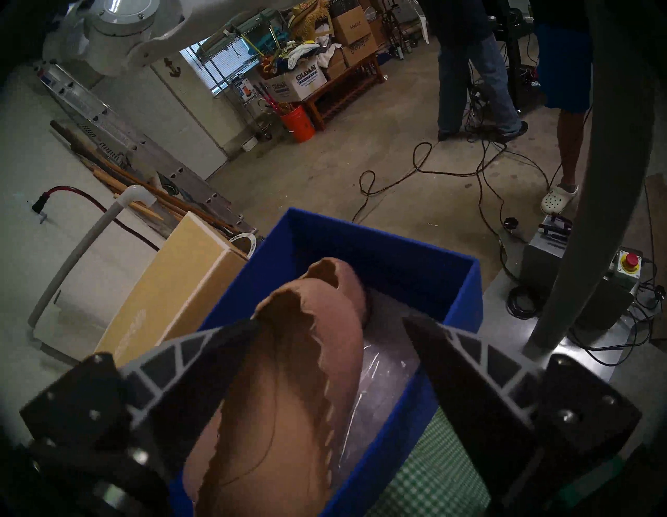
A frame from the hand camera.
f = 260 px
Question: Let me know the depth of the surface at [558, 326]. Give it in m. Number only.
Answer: 0.612

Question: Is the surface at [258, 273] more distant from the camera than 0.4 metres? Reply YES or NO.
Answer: NO

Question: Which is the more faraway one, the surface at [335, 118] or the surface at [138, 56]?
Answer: surface at [335, 118]

